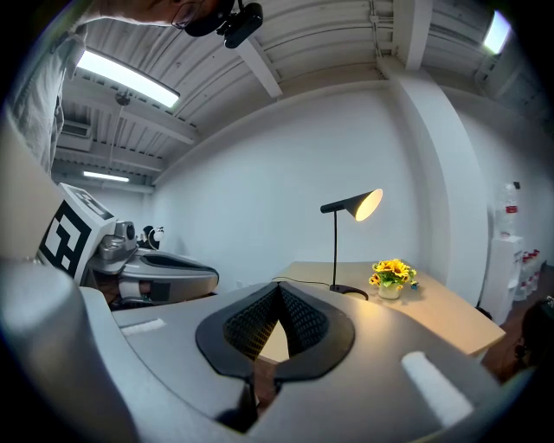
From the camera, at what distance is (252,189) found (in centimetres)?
144.3

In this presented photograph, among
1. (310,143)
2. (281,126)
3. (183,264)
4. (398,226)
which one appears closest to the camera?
(183,264)

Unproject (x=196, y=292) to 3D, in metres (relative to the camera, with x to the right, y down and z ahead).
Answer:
(-0.090, 0.081, 0.119)

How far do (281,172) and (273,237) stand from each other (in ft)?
2.200

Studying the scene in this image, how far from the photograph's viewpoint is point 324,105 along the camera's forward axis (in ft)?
3.610

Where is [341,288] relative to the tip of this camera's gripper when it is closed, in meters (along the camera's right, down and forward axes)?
(0.317, 0.289, 0.457)

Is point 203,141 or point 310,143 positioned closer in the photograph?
point 310,143

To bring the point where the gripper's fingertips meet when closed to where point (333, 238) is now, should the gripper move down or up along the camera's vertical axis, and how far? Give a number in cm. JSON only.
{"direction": "down", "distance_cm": 11.3}

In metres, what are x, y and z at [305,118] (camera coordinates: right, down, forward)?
(0.285, -1.079, 1.190)

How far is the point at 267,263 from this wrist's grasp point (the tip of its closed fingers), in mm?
1310

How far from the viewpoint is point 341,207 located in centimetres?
53.9

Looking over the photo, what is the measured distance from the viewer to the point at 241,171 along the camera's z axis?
1.515m

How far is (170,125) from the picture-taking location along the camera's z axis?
4.600 ft

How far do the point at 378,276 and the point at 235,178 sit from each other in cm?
165.5

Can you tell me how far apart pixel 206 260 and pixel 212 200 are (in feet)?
3.039

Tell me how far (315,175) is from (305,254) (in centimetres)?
74.5

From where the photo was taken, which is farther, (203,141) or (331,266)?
(203,141)

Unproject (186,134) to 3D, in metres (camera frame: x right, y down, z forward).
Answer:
(-1.540, -1.420, 1.694)

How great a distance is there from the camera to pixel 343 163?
3.439 ft

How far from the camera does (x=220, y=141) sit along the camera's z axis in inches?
67.56

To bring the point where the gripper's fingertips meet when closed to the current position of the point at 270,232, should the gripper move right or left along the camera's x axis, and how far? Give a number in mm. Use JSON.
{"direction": "left", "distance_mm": 76}

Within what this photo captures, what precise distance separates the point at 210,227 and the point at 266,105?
1.781 m

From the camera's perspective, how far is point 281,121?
4.275 feet

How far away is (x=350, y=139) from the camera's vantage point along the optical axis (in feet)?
3.326

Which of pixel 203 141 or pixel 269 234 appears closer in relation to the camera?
pixel 269 234

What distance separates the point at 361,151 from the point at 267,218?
3.643 ft

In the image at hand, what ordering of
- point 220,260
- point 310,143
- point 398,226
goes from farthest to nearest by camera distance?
point 220,260 > point 310,143 > point 398,226
